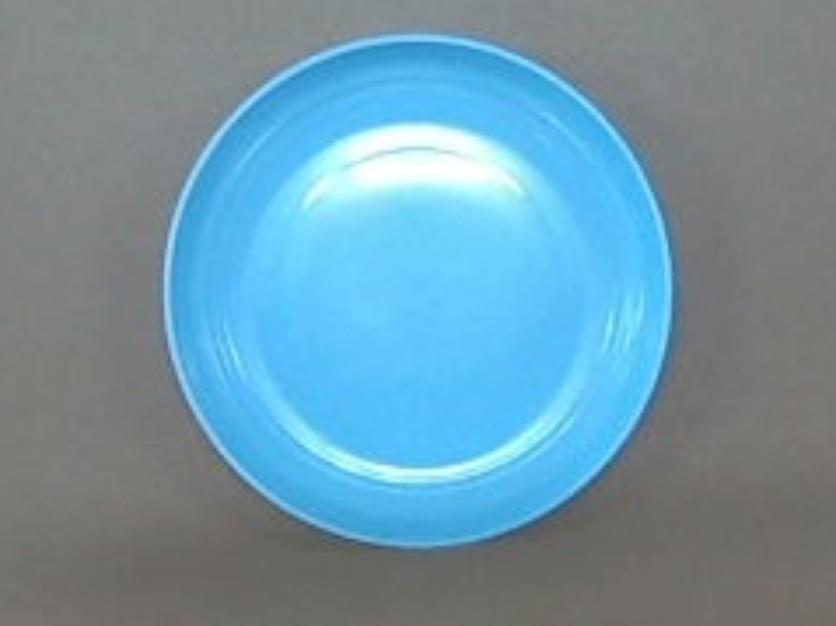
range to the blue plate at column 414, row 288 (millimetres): 542
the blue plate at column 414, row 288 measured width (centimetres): 19.8
